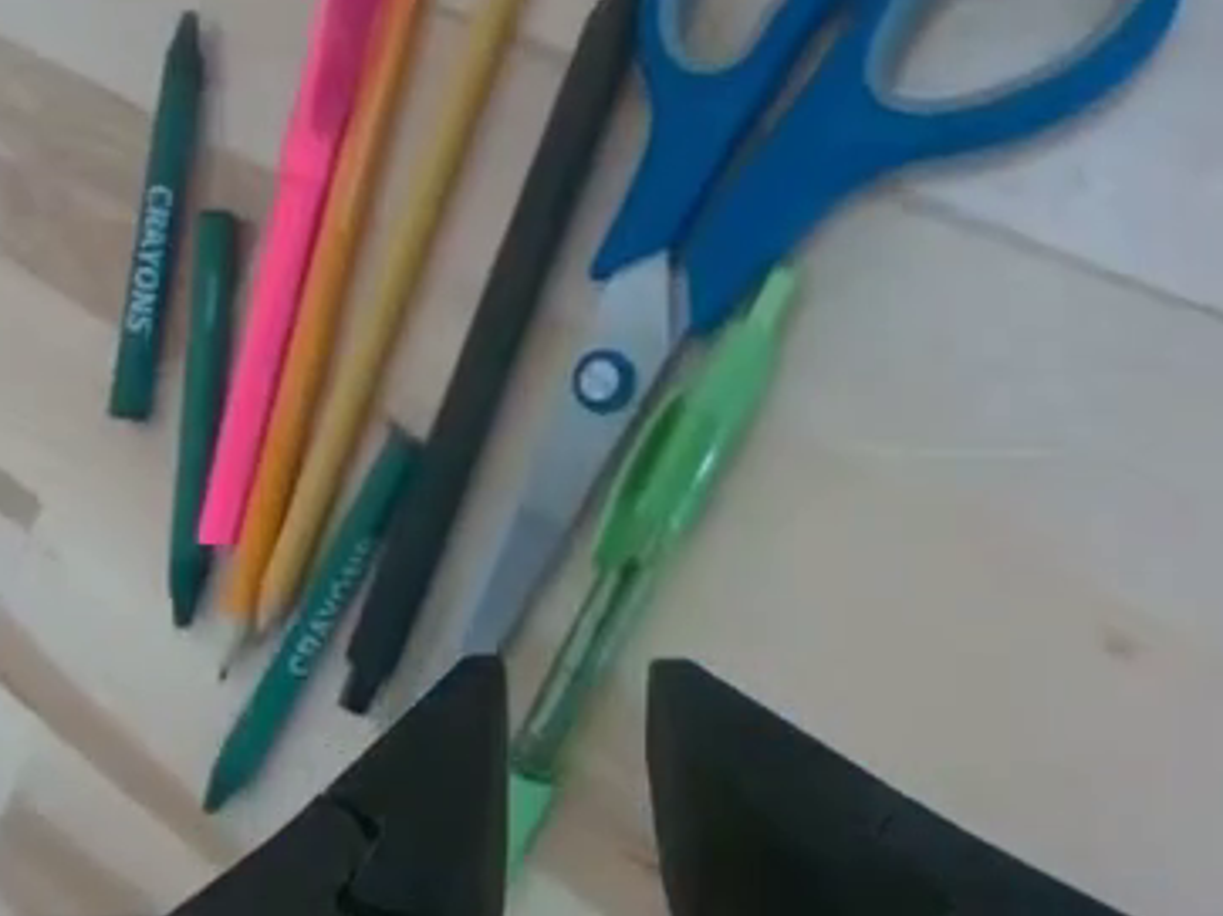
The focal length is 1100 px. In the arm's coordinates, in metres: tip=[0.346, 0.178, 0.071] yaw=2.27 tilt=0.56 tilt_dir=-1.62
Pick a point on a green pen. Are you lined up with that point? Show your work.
Green pen: pixel (657, 505)
Going straight down, the gripper lands at: (744, 626)
Offset right in the picture ~ -0.014 m
Offset up in the picture ~ 0.019 m
Picture right, in the arm's axes = (cos(yaw), sin(yaw)) = (cos(2.27), sin(2.27)) = (-0.644, 0.765)
Picture up, in the arm's axes = (-sin(yaw), cos(yaw)) = (-0.765, -0.644)
Move = offset right * picture right + offset up * picture up = -0.014 * (-0.644, 0.765) + 0.019 * (-0.765, -0.644) = (-0.006, -0.023) m
New position = tip + move = (0.346, 0.178) + (-0.006, -0.023) = (0.340, 0.155) m
Distance to move = sqrt((-0.006)**2 + (-0.023)**2) = 0.024 m
Lined up (within 0.02 m)? 0.024 >= 0.02, so no
